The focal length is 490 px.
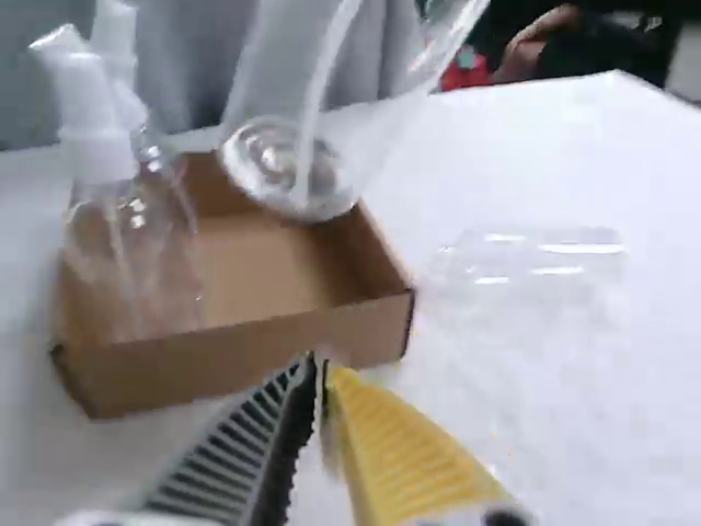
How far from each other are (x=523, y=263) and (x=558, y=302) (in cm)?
3.9

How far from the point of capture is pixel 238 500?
81 mm

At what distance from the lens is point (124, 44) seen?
233 mm

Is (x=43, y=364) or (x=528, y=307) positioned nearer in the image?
(x=43, y=364)

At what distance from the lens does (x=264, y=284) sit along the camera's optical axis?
30.0cm

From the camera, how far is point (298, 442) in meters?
0.104

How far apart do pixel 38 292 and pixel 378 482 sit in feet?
0.886

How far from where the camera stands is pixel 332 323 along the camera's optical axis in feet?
0.736

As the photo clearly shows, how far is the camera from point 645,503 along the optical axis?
207mm

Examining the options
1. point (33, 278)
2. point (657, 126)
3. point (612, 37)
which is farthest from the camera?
point (612, 37)

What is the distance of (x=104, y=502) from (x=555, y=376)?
215 mm

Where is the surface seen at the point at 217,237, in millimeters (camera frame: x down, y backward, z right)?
(-18, -331, -90)

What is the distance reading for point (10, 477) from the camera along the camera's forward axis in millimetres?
202

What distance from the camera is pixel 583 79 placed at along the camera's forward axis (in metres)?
0.628

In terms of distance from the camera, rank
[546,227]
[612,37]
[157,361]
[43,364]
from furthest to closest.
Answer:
[612,37]
[546,227]
[43,364]
[157,361]

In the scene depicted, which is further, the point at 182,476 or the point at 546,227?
the point at 546,227

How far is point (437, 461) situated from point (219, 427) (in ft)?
0.139

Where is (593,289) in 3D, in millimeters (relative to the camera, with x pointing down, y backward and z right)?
(16, -312, 152)

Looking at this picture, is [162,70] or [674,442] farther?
[162,70]

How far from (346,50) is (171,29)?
172 millimetres

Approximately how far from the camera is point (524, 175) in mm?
426

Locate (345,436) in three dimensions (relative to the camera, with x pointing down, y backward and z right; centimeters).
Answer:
(3.6, -10.4, -0.1)

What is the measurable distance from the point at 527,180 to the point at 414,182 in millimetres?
99
